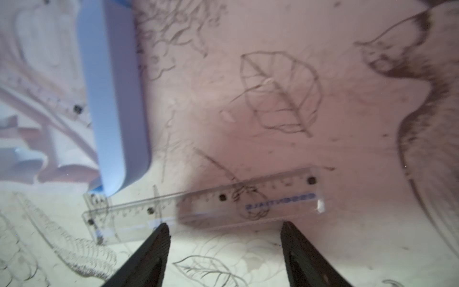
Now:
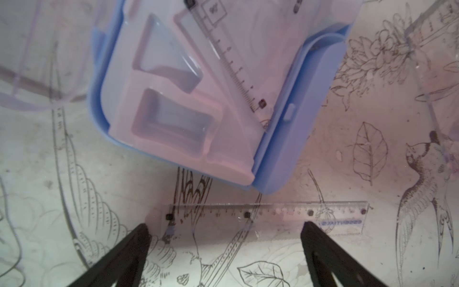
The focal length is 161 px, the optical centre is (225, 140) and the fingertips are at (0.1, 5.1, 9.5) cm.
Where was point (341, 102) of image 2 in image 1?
[192, 49]
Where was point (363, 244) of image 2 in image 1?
[343, 223]
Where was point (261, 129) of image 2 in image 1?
[92, 132]
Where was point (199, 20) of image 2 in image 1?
out of view
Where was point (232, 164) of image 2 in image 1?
[63, 178]
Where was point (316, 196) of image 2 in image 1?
[222, 176]
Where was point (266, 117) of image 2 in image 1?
[88, 119]
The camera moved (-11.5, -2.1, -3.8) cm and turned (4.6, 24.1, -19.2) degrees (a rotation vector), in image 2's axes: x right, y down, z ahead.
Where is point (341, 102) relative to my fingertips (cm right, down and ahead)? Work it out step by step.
Same point in image 1: (192, 49)
Lens distortion: small
Corrected for the turn = (192, 49) rotated by (-4.6, -24.1, 19.2) degrees = (151, 35)
Parallax in x = 151 - 341 = -190 px
Pixels from centre = 151 - 225 = -74 px
Depth = (focal length * move right - pixels from centre * move ahead) / parallax = (161 * (-11.5) - (-74) * (-3.8)) / (-190) = (-1851.5 - 281.2) / (-190) = -2132.7 / (-190) = 11.2 cm
Right of the camera = (x - centre x) * depth / focal length = (341 - 225) * 11.2 / 161 = 8.1 cm
Down from the camera = (y - centre y) * depth / focal length = (102 - 140) * 11.2 / 161 = -2.6 cm
From the fingertips = (right, down, depth) - fingertips = (8.1, -2.6, 11.2) - (0.1, 5.1, 9.5) = (8.0, -7.7, 1.7) cm
Would closing now pinch that exact spot? no
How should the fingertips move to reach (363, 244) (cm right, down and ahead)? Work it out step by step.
Same point in image 1: (343, 223)
Lens distortion: small
Corrected for the turn = (343, 223) rotated by (-4.6, -24.1, 19.2) degrees = (234, 246)
Parallax in x = 234 - 363 = -129 px
Pixels from centre = 234 - 225 = 9 px
Depth = (focal length * move right - pixels from centre * move ahead) / parallax = (161 * (-11.5) - 9 * (-3.8)) / (-129) = (-1851.5 - (-34.2)) / (-129) = -1817.3 / (-129) = 14.1 cm
Right of the camera: about 12.1 cm
Down from the camera: about 8.5 cm
From the fingertips = (right, down, depth) - fingertips = (12.1, 8.5, 14.1) - (0.1, 5.1, 9.5) = (12.0, 3.4, 4.6) cm
Would closing now pinch that exact spot? no
